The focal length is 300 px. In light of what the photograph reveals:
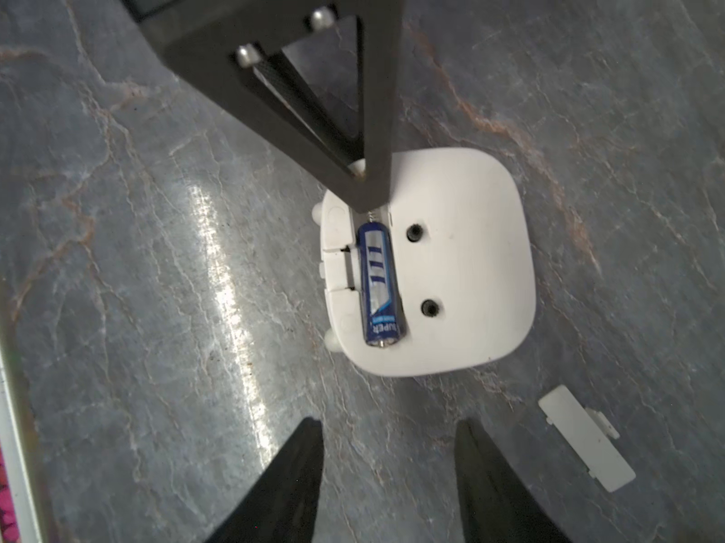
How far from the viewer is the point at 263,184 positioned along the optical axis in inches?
6.67

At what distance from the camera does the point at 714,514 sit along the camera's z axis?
0.497ft

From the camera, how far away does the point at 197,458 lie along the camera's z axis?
16.0 centimetres

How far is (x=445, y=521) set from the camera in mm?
155

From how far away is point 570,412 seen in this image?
0.156m

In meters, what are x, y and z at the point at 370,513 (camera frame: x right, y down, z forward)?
(0.005, 0.113, 0.156)

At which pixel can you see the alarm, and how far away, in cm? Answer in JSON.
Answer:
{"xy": [458, 263], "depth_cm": 12.3}

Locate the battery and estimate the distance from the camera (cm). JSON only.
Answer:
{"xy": [380, 282], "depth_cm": 12.1}

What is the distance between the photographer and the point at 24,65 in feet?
0.583

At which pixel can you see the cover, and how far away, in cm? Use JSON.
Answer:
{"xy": [585, 437], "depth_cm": 15.5}

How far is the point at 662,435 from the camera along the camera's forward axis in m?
0.155

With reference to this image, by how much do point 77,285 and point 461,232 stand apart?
193mm

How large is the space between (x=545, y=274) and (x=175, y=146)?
213 mm

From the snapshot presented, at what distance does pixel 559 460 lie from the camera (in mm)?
155

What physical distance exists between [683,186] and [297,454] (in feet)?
0.790

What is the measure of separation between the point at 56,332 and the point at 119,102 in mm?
117

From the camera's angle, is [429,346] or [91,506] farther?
[91,506]

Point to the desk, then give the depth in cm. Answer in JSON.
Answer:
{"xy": [137, 235], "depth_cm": 16.9}

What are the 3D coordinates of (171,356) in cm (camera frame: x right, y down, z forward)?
(-9.6, 4.0, 16.4)
